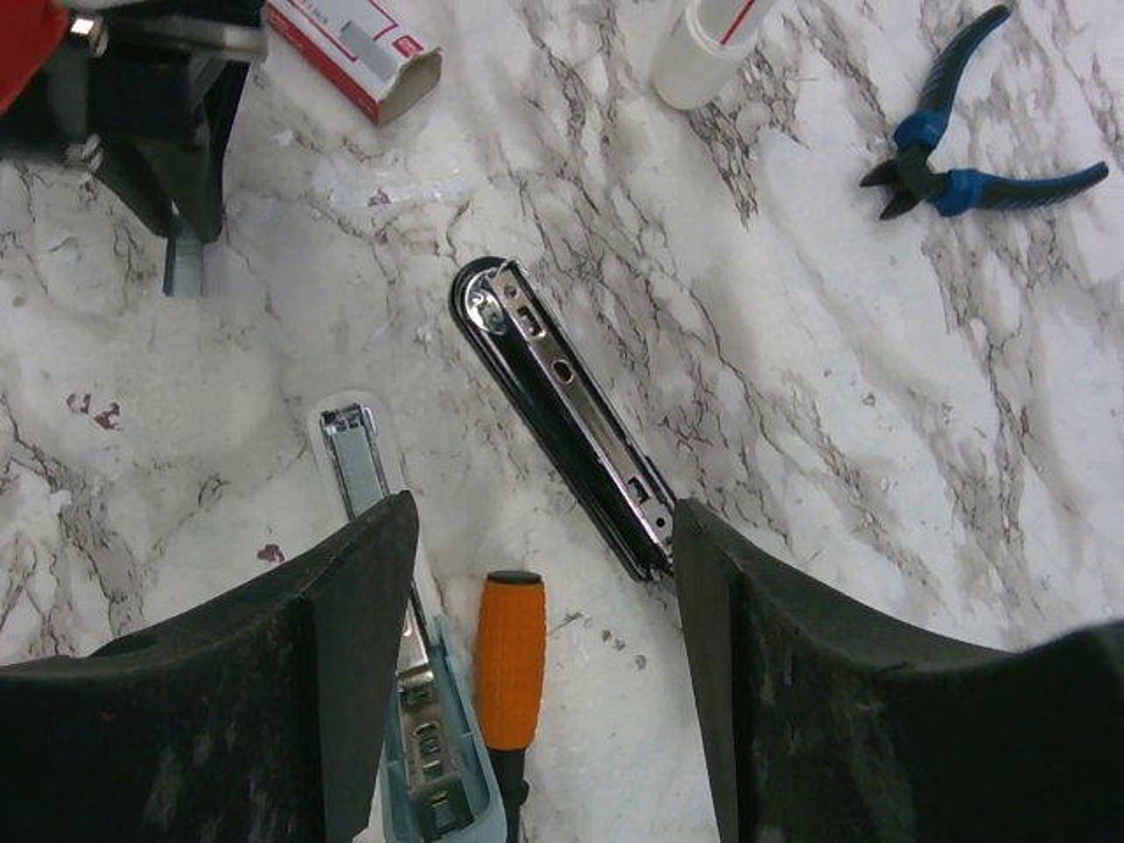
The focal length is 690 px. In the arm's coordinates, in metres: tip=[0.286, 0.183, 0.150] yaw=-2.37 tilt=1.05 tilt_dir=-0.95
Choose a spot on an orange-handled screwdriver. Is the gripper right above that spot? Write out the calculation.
Orange-handled screwdriver: at (513, 605)
Spot straight below the gripper: (471, 528)
Offset right in the picture ≈ 0.013 m
Offset up in the picture ≈ -0.028 m
Picture right, in the arm's axes = (cos(yaw), sin(yaw)) = (cos(-2.37), sin(-2.37)) = (-0.717, -0.697)
Picture up, in the arm's axes = (-sin(yaw), cos(yaw)) = (0.697, -0.717)
Move = offset right × picture right + offset up × picture up = 0.013 × (-0.717, -0.697) + (-0.028) × (0.697, -0.717) = (-0.029, 0.011) m
New position = tip + move = (0.286, 0.183) + (-0.029, 0.011) = (0.257, 0.194) m
Distance to move = √((-0.029)² + 0.011²) = 0.031 m
Lined up (within 0.02 m)? 0.031 ≥ 0.02, so no
